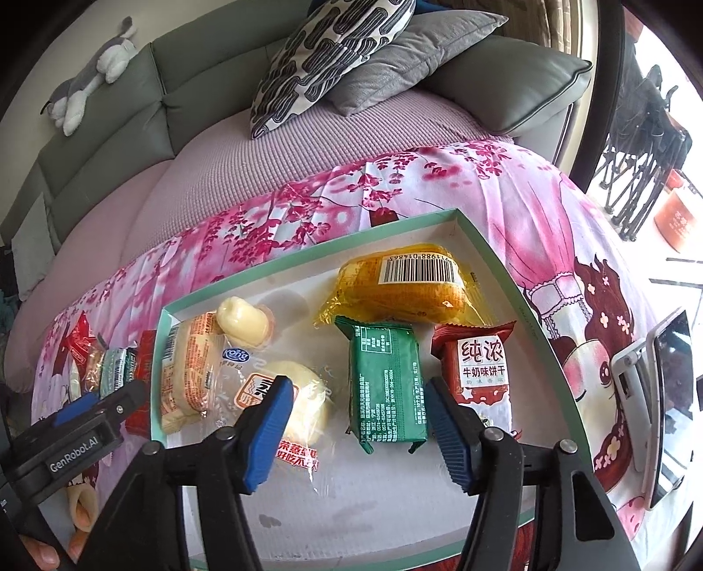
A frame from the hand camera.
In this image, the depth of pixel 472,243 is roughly two hundred five millimetres.
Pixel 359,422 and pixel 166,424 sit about one hundred fifty-five millimetres from each other.
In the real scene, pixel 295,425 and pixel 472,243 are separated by one hundred eighty-eight millimetres, point to point.
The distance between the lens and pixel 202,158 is four hundred twenty-six millimetres.
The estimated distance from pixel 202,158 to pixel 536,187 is five hundred eighty-five millimetres.
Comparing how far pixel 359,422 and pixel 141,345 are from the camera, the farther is pixel 141,345.
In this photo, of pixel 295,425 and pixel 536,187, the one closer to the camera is pixel 295,425.
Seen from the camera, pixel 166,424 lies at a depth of one hundred fifty-eight millimetres.
